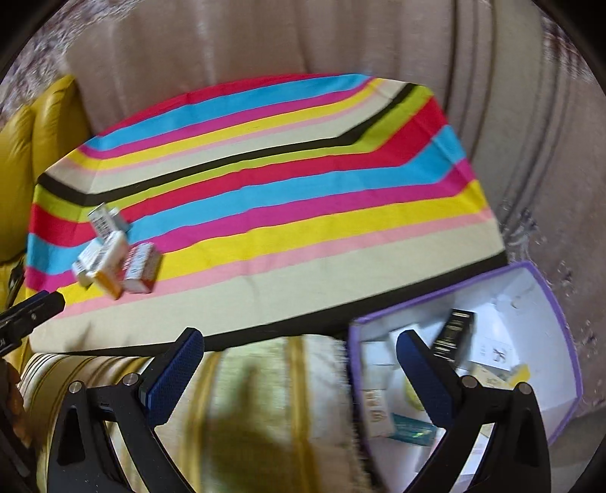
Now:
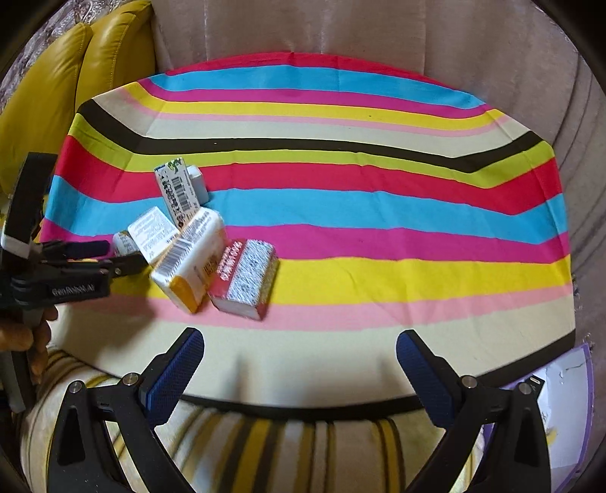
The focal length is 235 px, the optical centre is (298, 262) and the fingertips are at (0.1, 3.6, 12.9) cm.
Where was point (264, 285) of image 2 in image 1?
[148, 268]
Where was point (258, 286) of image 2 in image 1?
[141, 268]
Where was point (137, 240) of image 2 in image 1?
[84, 262]
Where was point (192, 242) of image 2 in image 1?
[106, 251]
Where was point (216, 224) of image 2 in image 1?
[120, 238]
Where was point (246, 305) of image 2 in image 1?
[134, 280]
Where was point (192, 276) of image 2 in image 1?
[109, 271]
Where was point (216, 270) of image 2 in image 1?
[122, 265]
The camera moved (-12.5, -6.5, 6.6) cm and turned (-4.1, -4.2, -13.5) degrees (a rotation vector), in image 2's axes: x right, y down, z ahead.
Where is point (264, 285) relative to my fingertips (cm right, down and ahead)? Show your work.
Same point in image 1: (148, 268)
Lens distortion: too large to triangulate
Estimated depth ≈ 17.0 cm
Right of the camera = (x − centre x) × depth / focal length = (264 − 298) × 17.0 / 235 = -2.5 cm
Down from the camera = (y − centre y) × depth / focal length = (285 − 262) × 17.0 / 235 = 1.7 cm
Offset = (right, down, depth) − fingertips = (-2.5, 1.7, 17.0) − (0.1, 3.6, 12.9) = (-2.6, -1.9, 4.1) cm
Between the fingers? no
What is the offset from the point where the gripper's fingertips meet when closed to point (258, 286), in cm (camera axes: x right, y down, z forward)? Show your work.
Same point in image 1: (141, 268)
Lens distortion: too large to triangulate
Estimated depth ≈ 16.2 cm
Right of the camera = (x − centre x) × depth / focal length = (258 − 298) × 16.2 / 235 = -2.8 cm
Down from the camera = (y − centre y) × depth / focal length = (286 − 262) × 16.2 / 235 = 1.7 cm
Offset = (right, down, depth) − fingertips = (-2.8, 1.7, 16.2) − (0.1, 3.6, 12.9) = (-2.9, -1.9, 3.3) cm
Between the fingers? no
